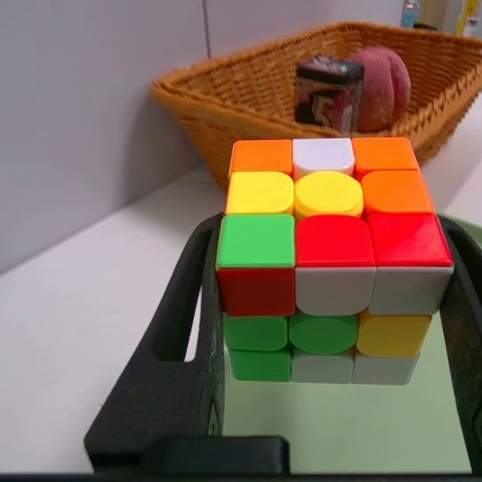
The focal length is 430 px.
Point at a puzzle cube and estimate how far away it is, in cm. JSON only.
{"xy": [335, 262], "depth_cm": 10.0}
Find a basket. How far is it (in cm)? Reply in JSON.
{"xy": [234, 79], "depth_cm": 37.4}
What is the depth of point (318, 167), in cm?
12.3
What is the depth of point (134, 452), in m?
0.062
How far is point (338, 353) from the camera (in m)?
0.128
